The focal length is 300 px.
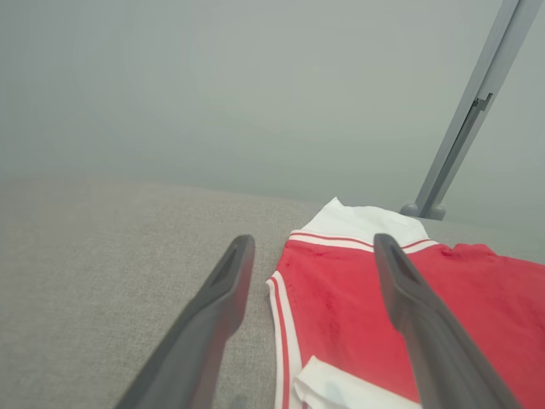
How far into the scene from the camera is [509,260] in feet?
0.93

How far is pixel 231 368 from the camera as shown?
0.18 metres

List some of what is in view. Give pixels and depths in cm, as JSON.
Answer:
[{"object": "garment", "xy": [479, 319], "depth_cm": 21.7}]

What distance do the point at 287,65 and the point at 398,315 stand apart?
0.55 meters

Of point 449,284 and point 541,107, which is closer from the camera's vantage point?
point 449,284

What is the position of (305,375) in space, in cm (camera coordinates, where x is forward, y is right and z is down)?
(16.2, 1.9, 9.7)

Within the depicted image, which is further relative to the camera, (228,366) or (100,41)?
(100,41)

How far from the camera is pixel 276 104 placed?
582 mm

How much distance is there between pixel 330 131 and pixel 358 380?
0.51 metres

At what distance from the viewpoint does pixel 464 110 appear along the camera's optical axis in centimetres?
56.5

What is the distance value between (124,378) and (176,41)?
528mm

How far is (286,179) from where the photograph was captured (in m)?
0.66

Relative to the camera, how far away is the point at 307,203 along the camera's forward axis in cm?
37.2

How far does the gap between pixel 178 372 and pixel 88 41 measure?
638 mm

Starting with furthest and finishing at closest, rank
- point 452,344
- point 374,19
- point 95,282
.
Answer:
point 374,19 > point 95,282 > point 452,344

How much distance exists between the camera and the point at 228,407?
0.531 ft

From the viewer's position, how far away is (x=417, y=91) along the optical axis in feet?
1.81

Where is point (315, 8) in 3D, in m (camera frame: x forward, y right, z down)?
(0.501, 0.072, -0.325)
